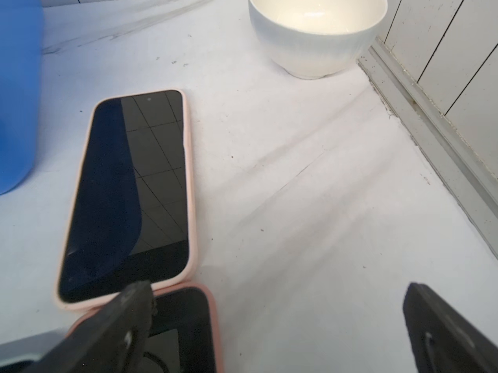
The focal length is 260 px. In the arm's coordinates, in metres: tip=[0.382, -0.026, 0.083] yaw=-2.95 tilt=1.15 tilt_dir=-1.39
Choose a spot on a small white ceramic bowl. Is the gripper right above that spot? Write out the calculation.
Small white ceramic bowl: pixel (315, 17)
Going straight down, the gripper lands at: (277, 326)
Gap right in the picture ≈ 0.040 m
Gap up in the picture ≈ 0.287 m
Picture right, in the arm's axes = (cos(yaw), sin(yaw)) = (cos(-2.95), sin(-2.95)) = (-0.982, -0.190)
Picture up, in the arm's axes = (-sin(yaw), cos(yaw)) = (0.190, -0.982)
Move = gap right × picture right + gap up × picture up = 0.040 × (-0.982, -0.190) + 0.287 × (0.190, -0.982) = (0.015, -0.289) m
Target = tip + move = (0.382, -0.026) + (0.015, -0.289) = (0.397, -0.315) m
Distance to move = √(0.015² + (-0.289)²) = 0.289 m
Lined up (within 0.02 m)? 0.289 ≥ 0.02, so no
